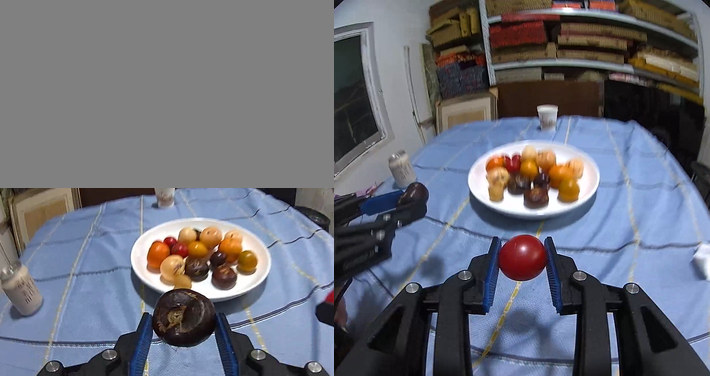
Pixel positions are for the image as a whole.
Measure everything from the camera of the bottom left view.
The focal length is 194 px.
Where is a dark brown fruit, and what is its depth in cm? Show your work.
Pixel: (184, 323)
Edge pixels: (152, 317), (215, 317)
Size in pixels = 215 - 152 = 63 px
Real size ≈ 3.8 cm
Depth = focal length × real size / size in pixels = 194 × 3.8 / 63 = 11.7 cm
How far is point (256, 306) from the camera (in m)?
0.285
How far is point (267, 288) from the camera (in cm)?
31.4
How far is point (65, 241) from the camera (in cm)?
47.4
